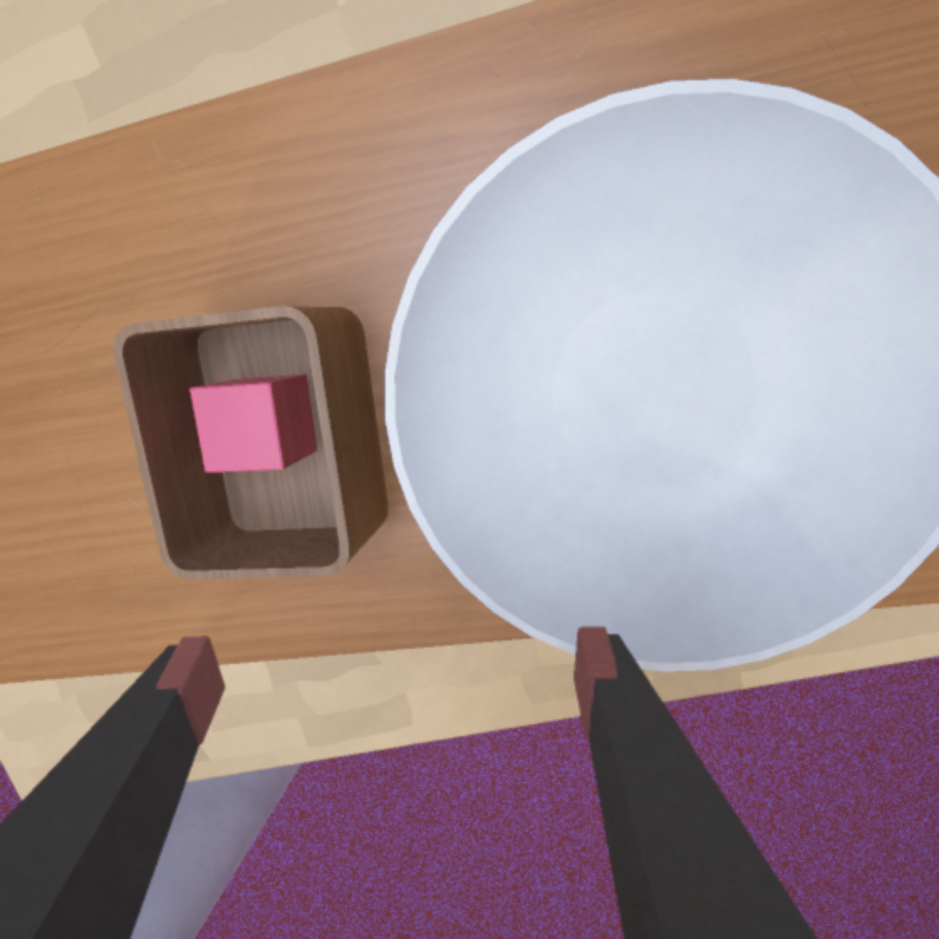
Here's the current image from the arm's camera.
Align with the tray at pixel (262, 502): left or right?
left

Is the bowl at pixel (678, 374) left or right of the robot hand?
right

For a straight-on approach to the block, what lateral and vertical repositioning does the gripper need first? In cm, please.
6.2 centimetres left, 0.1 centimetres up

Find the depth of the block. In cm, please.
22.3 centimetres

